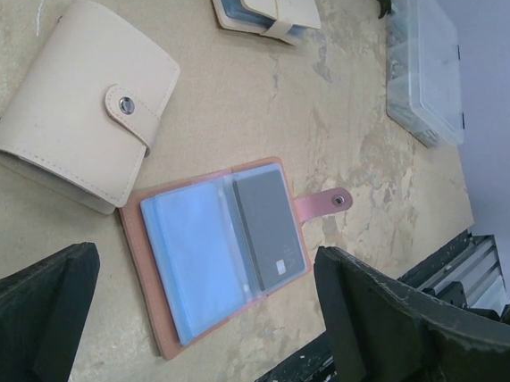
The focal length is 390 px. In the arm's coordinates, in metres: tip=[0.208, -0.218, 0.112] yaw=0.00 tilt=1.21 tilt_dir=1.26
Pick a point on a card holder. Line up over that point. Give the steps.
Card holder: at (149, 268)
Going straight down, the gripper lands at: (100, 266)
Offset right in the image ≈ 0.028 m
Offset up in the image ≈ 0.000 m
Image right, in the arm's axes = (cos(yaw), sin(yaw)) = (cos(0.00), sin(0.00)) = (1.000, 0.000)
Image up, in the arm's axes = (-sin(yaw), cos(yaw)) = (0.000, 1.000)
Move = offset right * image right + offset up * image up = 0.028 * (1.000, 0.000) + 0.000 * (0.000, 1.000) = (0.028, 0.000) m
Goal = tip + move = (0.208, -0.218) + (0.028, 0.000) = (0.236, -0.218) m
Length of the move = sqrt(0.028^2 + 0.000^2) = 0.028 m
Already lined up (within 0.02 m)? 0.028 >= 0.02, so no
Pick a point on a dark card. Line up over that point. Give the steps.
Dark card: at (270, 232)
Going straight down, the gripper lands at: (100, 266)
Offset right in the image ≈ 0.130 m
Offset up in the image ≈ 0.032 m
Image right, in the arm's axes = (cos(yaw), sin(yaw)) = (cos(0.00), sin(0.00)) = (1.000, 0.000)
Image up, in the arm's axes = (-sin(yaw), cos(yaw)) = (0.000, 1.000)
Move = offset right * image right + offset up * image up = 0.130 * (1.000, 0.000) + 0.032 * (0.000, 1.000) = (0.130, 0.032) m
Goal = tip + move = (0.208, -0.218) + (0.130, 0.032) = (0.338, -0.186) m
Length of the move = sqrt(0.130^2 + 0.032^2) = 0.134 m
Already lined up (within 0.02 m)? 0.134 >= 0.02, so no
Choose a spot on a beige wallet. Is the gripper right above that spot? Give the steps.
Beige wallet: at (82, 107)
Going straight down, the gripper lands at: (100, 266)
Offset right in the image ≈ -0.031 m
Offset up in the image ≈ 0.079 m
Image right, in the arm's axes = (cos(yaw), sin(yaw)) = (cos(0.00), sin(0.00)) = (1.000, 0.000)
Image up, in the arm's axes = (-sin(yaw), cos(yaw)) = (0.000, 1.000)
Move = offset right * image right + offset up * image up = -0.031 * (1.000, 0.000) + 0.079 * (0.000, 1.000) = (-0.031, 0.079) m
Goal = tip + move = (0.208, -0.218) + (-0.031, 0.079) = (0.177, -0.139) m
Length of the move = sqrt((-0.031)^2 + 0.079^2) = 0.085 m
Lined up (within 0.02 m)? 0.085 >= 0.02, so no
